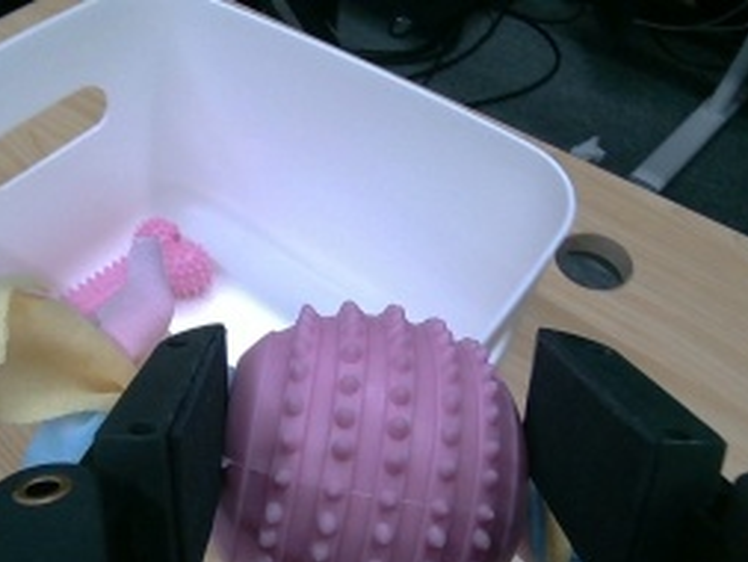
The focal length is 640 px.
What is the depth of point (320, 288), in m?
0.387
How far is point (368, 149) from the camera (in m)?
0.315
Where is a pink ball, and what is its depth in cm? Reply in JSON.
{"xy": [368, 522], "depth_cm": 9.2}
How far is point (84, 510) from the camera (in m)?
0.066
